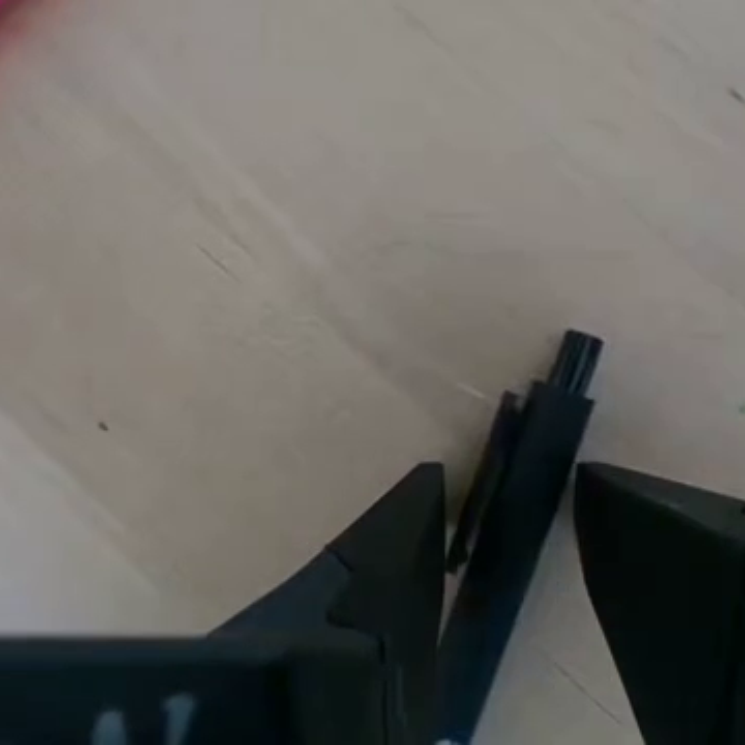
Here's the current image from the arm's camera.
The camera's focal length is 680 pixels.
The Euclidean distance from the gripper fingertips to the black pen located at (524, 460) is 5 mm.
